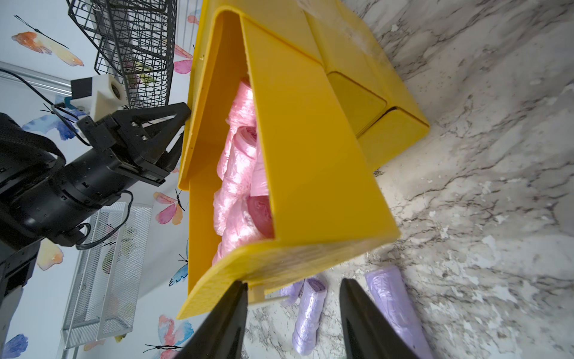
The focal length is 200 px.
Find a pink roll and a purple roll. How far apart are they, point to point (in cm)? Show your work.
Pink roll: at (242, 112), depth: about 15.1 cm
Purple roll: at (314, 296), depth: about 30.4 cm
Difference in the image plane: about 22.4 cm
Depth difference = 30.4 - 15.1 = 15.3 cm
Total distance = sqrt(difference in the image plane^2 + depth difference^2) = sqrt(22.4^2 + 15.3^2) = 27.1 cm
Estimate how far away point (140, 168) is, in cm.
24.3
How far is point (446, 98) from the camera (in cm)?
21.1
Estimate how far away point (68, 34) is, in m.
0.45
